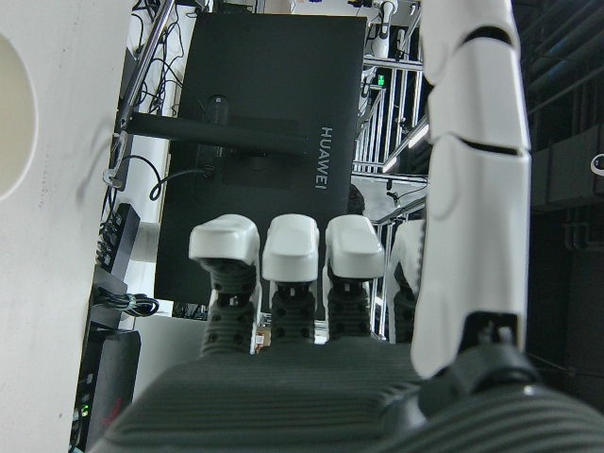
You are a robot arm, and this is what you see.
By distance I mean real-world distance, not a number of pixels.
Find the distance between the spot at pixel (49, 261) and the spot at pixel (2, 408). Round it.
15 cm

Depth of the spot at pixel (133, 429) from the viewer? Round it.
8 cm

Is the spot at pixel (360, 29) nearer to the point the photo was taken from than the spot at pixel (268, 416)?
no

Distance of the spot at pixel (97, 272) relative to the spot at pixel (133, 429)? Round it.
66 cm

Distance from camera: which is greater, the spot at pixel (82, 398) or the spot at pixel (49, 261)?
the spot at pixel (82, 398)

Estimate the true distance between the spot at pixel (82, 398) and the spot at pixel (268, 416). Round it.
68 cm

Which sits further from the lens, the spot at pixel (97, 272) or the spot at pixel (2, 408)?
the spot at pixel (97, 272)

